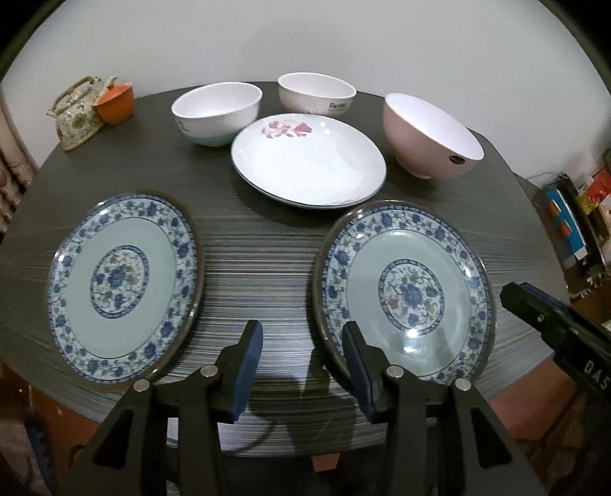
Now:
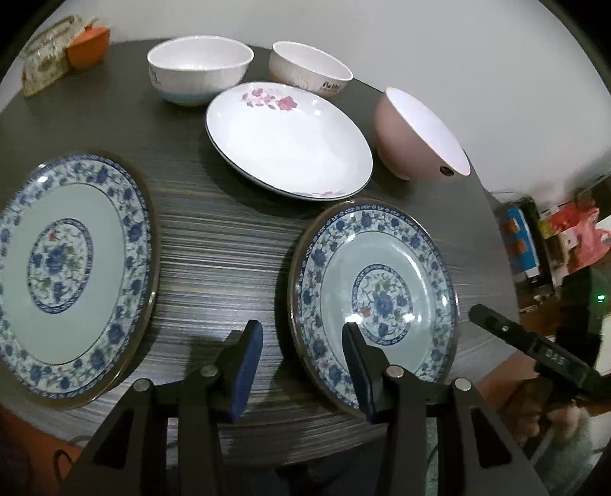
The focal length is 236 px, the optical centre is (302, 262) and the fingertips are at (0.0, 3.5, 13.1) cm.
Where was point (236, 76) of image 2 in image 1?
[251, 114]
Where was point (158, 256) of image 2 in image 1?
[203, 268]
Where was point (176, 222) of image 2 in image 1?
[218, 241]
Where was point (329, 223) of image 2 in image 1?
[348, 226]
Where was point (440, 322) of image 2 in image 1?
[475, 309]
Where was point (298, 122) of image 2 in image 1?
[314, 144]
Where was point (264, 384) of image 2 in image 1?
[301, 373]
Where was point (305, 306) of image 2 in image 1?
[330, 299]
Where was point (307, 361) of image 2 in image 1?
[335, 351]
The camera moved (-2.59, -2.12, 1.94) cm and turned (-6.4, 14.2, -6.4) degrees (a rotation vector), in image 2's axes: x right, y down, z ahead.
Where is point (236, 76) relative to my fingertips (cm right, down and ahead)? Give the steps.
Same point in image 1: (251, 114)
Lens distortion: too large to triangulate
Depth ≈ 16.7 cm
Right of the camera ≈ -6.4 cm
Down from the camera ≈ -17.9 cm
Offset = (right, down, depth) - fingertips = (-6.4, -17.9, 16.7) - (0.0, 3.5, 13.1) = (-6.4, -21.4, 3.6) cm
Between the fingers? no
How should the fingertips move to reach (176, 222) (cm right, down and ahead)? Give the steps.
Same point in image 1: (218, 241)
Lens distortion: too large to triangulate
Depth ≈ 15.2 cm
Right of the camera ≈ -9.1 cm
Down from the camera ≈ -2.9 cm
Offset = (right, down, depth) - fingertips = (-9.1, -2.9, 15.2) - (0.0, 3.5, 13.1) = (-9.1, -6.4, 2.1) cm
Between the fingers? no
